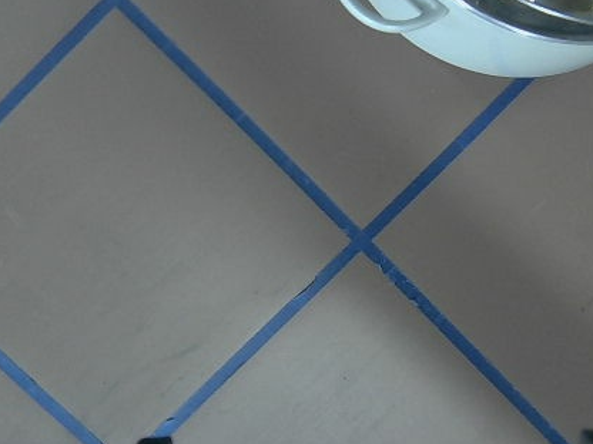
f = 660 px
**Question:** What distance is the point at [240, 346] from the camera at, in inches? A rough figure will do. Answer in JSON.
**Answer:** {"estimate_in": 19}

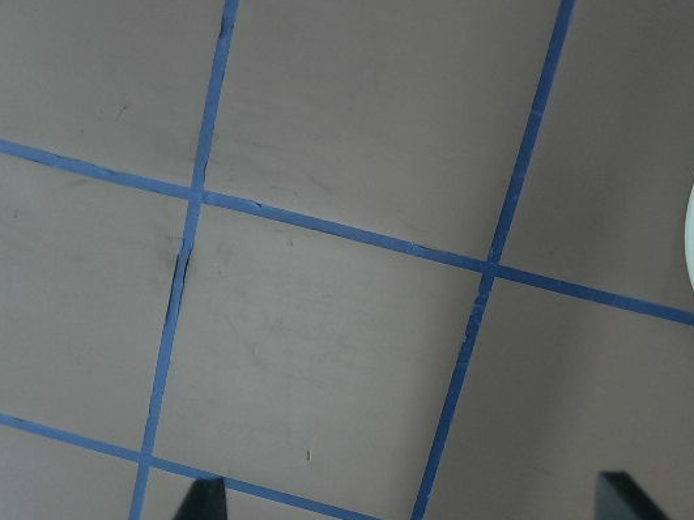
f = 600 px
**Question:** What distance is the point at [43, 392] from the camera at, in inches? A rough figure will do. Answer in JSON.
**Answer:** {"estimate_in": 21}

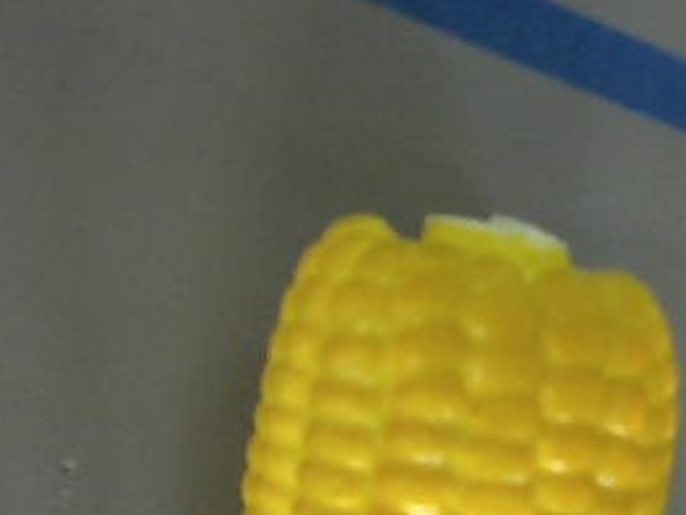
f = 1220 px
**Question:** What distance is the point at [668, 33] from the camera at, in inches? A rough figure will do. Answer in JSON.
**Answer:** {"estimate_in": 7}

